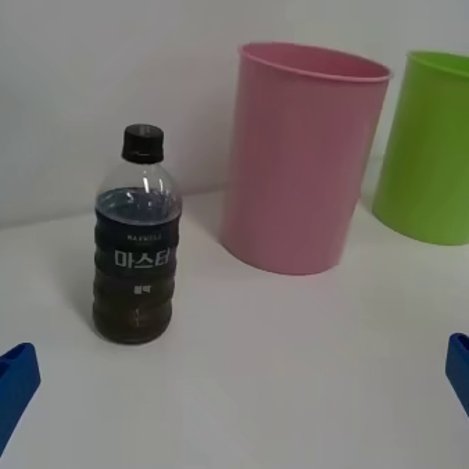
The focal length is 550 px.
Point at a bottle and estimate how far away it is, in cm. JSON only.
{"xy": [139, 240], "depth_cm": 41.6}
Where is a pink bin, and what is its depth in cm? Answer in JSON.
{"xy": [297, 158], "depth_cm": 54.3}
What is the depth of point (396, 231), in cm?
74.8
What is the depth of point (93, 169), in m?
0.65
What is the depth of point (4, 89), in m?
0.55
